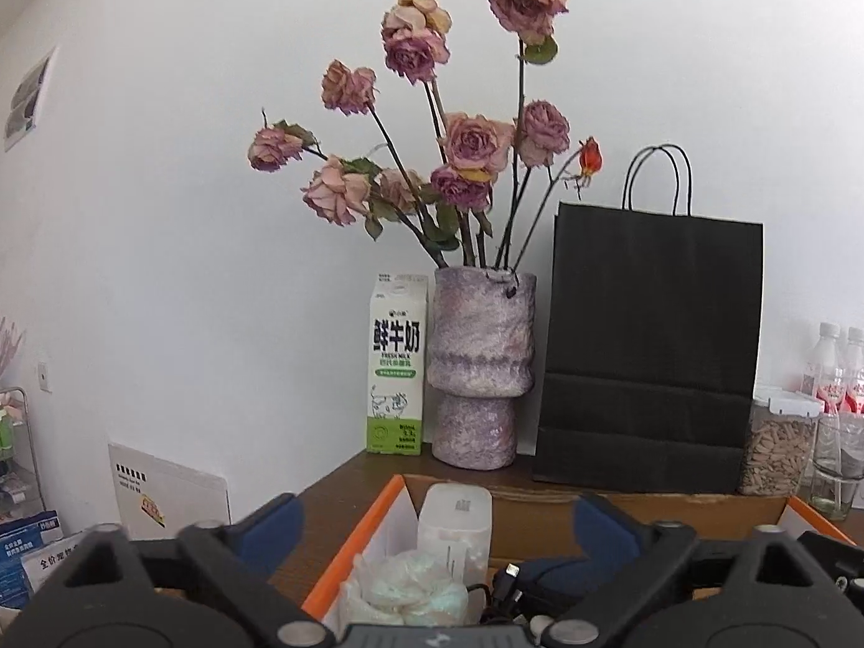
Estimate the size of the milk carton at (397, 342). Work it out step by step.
Real size ~ 23.6 cm
Opposite edges: (393, 453), (400, 274)
Size in the image = sqrt((400 - 393)**2 + (453 - 274)**2) = 179 px
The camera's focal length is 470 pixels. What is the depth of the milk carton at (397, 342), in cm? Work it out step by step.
Distance from the camera = focal length * real size / size in the image = 470 * 23.6 / 179 = 62.0 cm
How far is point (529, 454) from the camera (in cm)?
62.5
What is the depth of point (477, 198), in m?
0.45
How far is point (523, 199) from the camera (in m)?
0.59
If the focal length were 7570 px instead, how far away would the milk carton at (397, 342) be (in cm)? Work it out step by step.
Distance from the camera = focal length * real size / size in the image = 7570 * 23.6 / 179 = 998.1 cm
